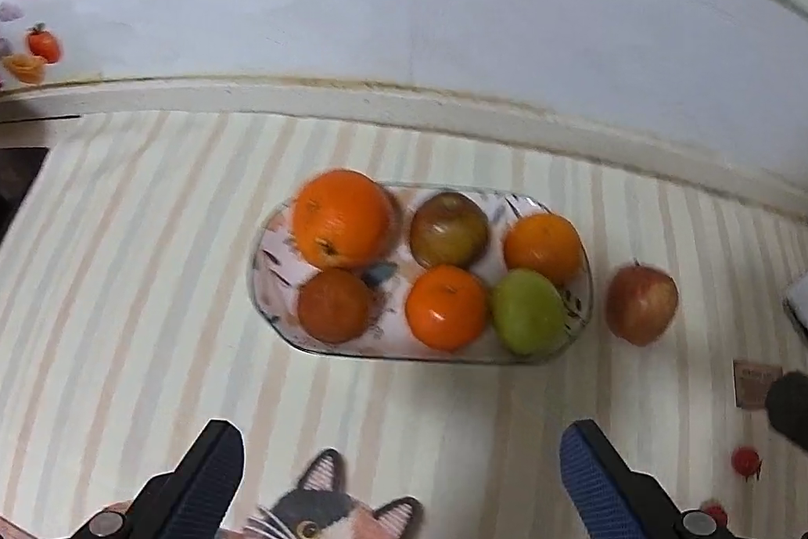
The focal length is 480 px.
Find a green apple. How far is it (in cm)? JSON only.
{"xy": [528, 311], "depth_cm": 32.1}
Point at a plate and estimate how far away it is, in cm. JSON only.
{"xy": [276, 273], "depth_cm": 37.9}
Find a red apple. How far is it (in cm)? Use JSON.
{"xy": [641, 304], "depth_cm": 33.3}
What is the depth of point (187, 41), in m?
0.41
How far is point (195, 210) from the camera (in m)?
0.42
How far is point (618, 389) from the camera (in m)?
0.36
